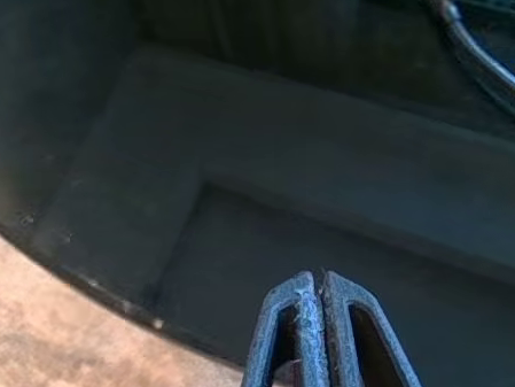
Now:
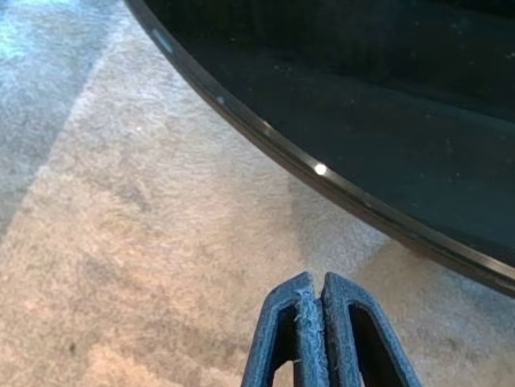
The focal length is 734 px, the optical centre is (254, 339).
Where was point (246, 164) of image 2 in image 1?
hidden
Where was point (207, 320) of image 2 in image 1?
[57, 335]
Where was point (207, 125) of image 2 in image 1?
hidden
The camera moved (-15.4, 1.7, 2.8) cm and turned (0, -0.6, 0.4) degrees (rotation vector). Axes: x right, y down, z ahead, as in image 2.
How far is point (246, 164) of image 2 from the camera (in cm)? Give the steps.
Match in image 1: hidden, so can't triangulate
Estimated depth ≈ 81.3 cm
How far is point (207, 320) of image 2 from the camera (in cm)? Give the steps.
Match in image 1: (57, 335)
Lens distortion: small
Corrected for the turn = (57, 335) rotated by (0, 0.6, -0.4) degrees = (65, 336)
Shift in x = 65 - 207 = -142 px
Pixels from centre = 65 - 254 = -189 px
Depth = (focal length * move right - pixels from centre * move ahead) / shift = (734 * (-15.4) - (-189) * 2.8) / (-142) = (-11303.6 - (-529.2)) / (-142) = -10774.4 / (-142) = 75.9 cm
